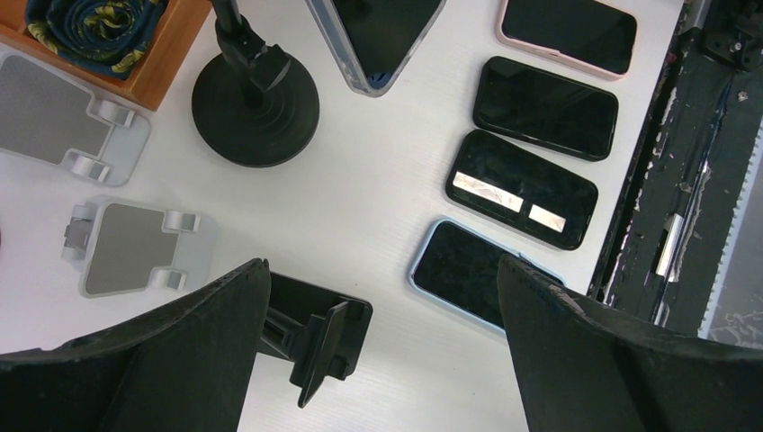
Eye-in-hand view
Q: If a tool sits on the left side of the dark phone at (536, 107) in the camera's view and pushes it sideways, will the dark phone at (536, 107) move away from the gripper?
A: yes
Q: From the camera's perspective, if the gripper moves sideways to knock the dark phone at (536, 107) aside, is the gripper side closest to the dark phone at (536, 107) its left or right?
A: right
